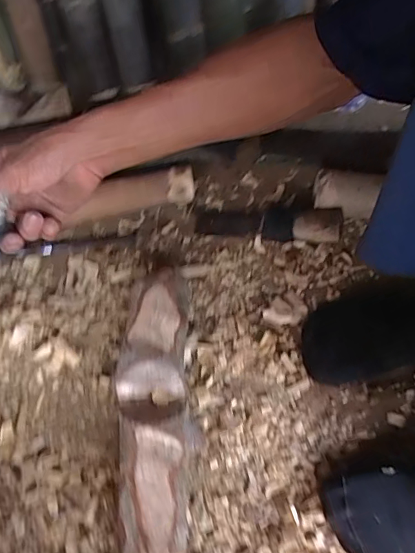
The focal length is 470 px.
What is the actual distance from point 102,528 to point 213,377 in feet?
0.696

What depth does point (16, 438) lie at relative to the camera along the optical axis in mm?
568

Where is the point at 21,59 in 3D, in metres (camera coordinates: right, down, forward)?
(-0.341, -0.397, 0.879)

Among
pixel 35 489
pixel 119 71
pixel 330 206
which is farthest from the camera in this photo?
pixel 119 71

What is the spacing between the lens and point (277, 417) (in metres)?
0.567

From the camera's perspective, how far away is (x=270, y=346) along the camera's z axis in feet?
1.988

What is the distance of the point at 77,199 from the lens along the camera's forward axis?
471 mm

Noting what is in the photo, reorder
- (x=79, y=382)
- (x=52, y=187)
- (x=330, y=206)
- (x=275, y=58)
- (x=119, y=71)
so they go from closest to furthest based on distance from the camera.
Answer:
(x=275, y=58) < (x=52, y=187) < (x=79, y=382) < (x=330, y=206) < (x=119, y=71)

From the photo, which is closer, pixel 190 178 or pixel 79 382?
pixel 79 382

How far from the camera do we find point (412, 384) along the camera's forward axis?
0.570 metres

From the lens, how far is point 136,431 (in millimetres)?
506

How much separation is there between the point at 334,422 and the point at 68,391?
0.332 meters

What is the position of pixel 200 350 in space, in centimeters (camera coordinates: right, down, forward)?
(-0.9, 9.7, 61.3)

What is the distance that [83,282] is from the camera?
68.3cm

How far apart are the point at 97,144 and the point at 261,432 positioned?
1.208ft

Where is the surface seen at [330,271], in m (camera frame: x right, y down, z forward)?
(0.172, -0.006, 0.664)

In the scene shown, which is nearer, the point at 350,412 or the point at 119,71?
the point at 350,412

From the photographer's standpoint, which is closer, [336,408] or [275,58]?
[275,58]

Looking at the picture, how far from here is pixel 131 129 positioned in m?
0.432

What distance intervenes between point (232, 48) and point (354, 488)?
44.4 cm

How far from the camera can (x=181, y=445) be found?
506 millimetres

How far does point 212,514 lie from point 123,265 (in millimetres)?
354

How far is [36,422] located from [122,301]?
0.626ft
